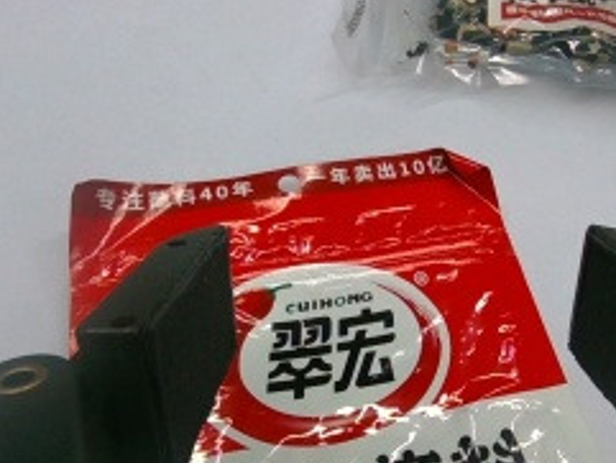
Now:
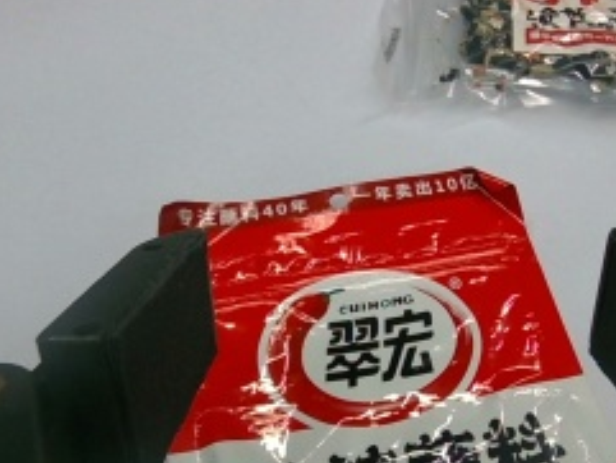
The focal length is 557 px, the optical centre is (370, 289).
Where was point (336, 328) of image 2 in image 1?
[281, 330]
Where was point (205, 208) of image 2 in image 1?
[130, 189]
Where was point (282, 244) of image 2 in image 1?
hidden
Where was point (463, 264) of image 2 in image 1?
[431, 257]
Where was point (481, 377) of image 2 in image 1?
[450, 387]
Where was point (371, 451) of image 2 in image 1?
out of view
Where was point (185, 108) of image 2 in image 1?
[119, 80]
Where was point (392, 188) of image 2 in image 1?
[350, 170]
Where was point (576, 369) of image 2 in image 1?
[558, 378]
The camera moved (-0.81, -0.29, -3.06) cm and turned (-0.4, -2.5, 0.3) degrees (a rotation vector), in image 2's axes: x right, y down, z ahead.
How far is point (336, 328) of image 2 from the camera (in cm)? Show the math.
Match in image 1: (281, 330)
Lens distortion: small
With the camera's turn undone = (281, 330) rotated by (0.4, 2.5, -0.3) degrees = (306, 326)
Disparity in x = 306 − 336 = -30 px
Pixels from centre = 306 − 370 = -64 px
Depth = (focal length × move right − pixels from centre × move ahead) / disparity = (557 × (-0.81) − (-64) × (-3.06)) / (-30) = (-451.17 − 195.84) / (-30) = -647.01 / (-30) = 21.6 cm
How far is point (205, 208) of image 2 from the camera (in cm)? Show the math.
Match in image 1: (130, 189)
Lens distortion: small
With the camera's turn undone = (130, 189) rotated by (0.4, 2.5, -0.3) degrees = (158, 188)
Disparity in x = 158 − 205 = -47 px
Pixels from centre = 158 − 370 = -212 px
Depth = (focal length × move right − pixels from centre × move ahead) / disparity = (557 × (-0.81) − (-212) × (-3.06)) / (-47) = (-451.17 − 648.72) / (-47) = -1099.89 / (-47) = 23.4 cm
